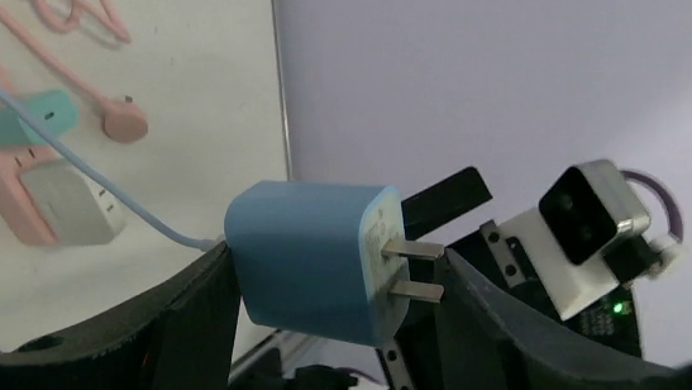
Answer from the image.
For the white adapter at 80,212, the width is 6.7 centimeters.
The distance between the lens and the white adapter at 80,212 is 34.4 centimeters.
